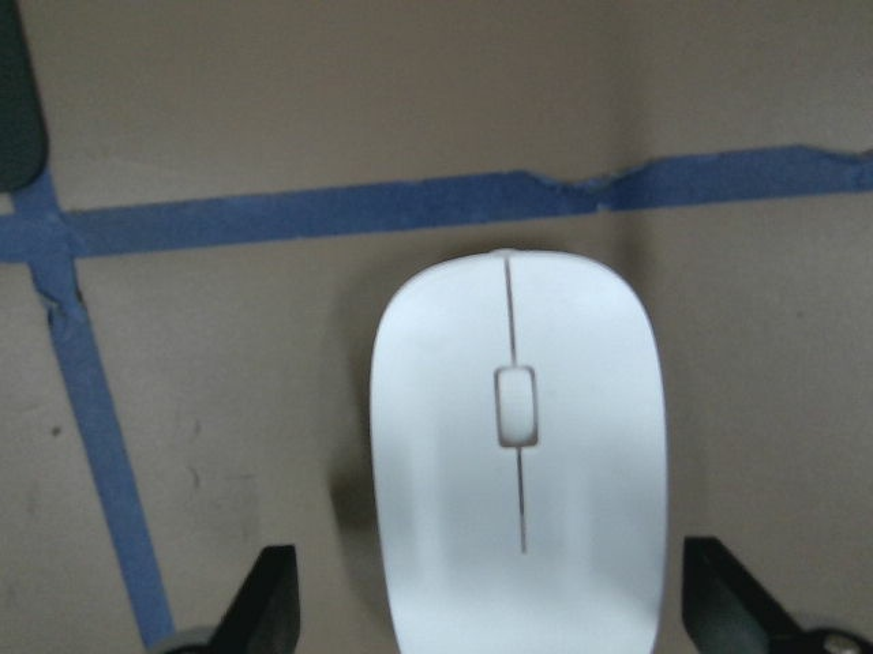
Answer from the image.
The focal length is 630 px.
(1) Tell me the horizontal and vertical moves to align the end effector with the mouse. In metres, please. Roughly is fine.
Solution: 0.00 meters right, 0.04 meters up
